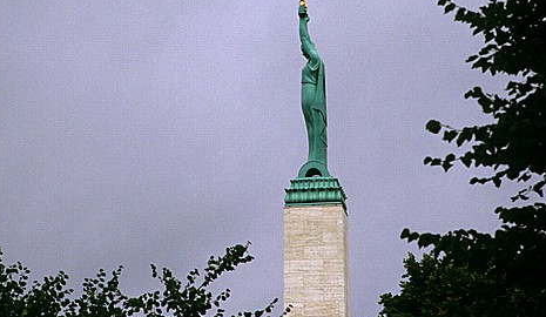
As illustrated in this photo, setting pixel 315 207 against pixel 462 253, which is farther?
pixel 315 207

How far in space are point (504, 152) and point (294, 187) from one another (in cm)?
3179

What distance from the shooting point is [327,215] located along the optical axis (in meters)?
45.1

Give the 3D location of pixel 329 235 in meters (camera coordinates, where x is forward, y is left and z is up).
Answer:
(44.80, -2.11, -2.88)

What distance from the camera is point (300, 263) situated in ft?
146

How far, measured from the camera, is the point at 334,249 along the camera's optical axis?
4467cm

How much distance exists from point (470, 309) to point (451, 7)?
3.82 m

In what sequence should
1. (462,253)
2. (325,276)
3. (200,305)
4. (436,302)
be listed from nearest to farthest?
1. (462,253)
2. (200,305)
3. (436,302)
4. (325,276)

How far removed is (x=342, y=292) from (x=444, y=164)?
29.8 meters

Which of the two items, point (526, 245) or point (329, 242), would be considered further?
point (329, 242)

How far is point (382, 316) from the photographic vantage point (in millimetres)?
37367

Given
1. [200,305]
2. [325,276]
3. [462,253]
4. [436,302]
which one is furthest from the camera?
[325,276]

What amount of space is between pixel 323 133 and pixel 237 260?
25.8 metres

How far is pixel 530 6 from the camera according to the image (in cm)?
1512

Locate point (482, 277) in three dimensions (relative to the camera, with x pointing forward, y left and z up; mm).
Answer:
(34734, -6064, -3459)

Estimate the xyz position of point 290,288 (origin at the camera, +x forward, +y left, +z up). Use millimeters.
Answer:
(44133, -652, -4799)

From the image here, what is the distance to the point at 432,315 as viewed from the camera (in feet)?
115

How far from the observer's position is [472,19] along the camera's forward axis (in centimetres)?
1511

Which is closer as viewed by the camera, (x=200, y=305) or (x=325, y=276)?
(x=200, y=305)

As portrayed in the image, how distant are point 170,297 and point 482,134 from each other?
961 cm

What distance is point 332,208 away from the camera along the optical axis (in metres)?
45.3

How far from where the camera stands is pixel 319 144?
4836cm

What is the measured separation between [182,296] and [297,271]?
73.0 feet
